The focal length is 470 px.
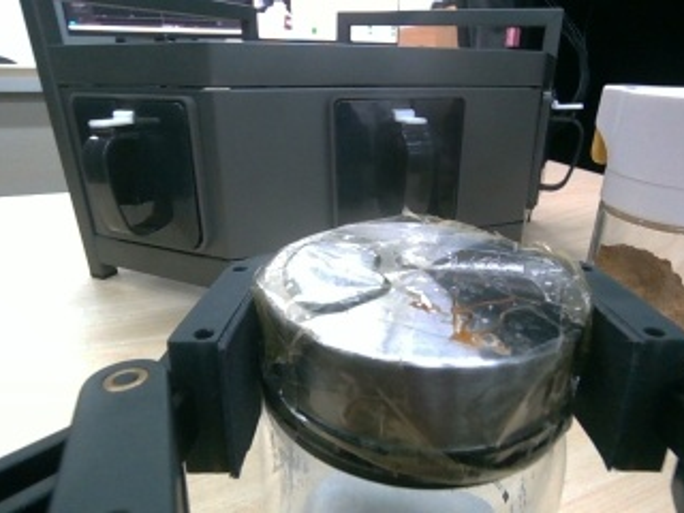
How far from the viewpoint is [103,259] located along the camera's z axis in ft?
0.888

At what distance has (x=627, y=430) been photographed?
0.069 meters

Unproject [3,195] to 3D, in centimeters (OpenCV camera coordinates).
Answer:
(-102.6, -18.5, 144.9)

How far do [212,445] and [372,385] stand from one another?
0.030 metres

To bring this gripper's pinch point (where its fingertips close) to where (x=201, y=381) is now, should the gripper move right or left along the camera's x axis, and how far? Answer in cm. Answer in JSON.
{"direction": "left", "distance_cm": 3.6}

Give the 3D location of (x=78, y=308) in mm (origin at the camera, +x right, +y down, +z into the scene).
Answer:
(-138, 28, 249)

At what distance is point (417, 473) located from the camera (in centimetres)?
6.4

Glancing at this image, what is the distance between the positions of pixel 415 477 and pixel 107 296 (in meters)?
0.244

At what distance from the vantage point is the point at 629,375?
0.066 meters

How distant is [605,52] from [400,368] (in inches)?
66.68

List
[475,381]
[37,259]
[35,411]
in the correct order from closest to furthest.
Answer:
[475,381] → [35,411] → [37,259]

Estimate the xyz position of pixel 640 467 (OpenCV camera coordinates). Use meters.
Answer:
(0.047, 0.033, 0.071)

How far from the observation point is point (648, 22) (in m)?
1.257

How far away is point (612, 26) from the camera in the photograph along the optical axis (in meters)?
1.374

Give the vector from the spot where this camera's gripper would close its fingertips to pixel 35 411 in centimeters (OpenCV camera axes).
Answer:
(-13.0, 5.0, 6.5)

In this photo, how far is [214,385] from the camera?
0.070 meters

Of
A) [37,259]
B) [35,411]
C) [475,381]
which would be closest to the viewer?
[475,381]

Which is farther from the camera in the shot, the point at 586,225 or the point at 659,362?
the point at 586,225

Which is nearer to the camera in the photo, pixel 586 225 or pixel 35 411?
pixel 35 411

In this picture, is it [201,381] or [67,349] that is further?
[67,349]

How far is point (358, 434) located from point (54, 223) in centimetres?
39.6

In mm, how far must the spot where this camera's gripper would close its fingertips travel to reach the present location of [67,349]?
176

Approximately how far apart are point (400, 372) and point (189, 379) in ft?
0.106

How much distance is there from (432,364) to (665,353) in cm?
3.6

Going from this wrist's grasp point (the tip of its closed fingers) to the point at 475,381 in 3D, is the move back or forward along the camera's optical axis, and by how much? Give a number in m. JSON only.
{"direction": "back", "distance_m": 0.053}

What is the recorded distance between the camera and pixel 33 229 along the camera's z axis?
0.366 m

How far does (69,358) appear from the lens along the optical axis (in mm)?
208
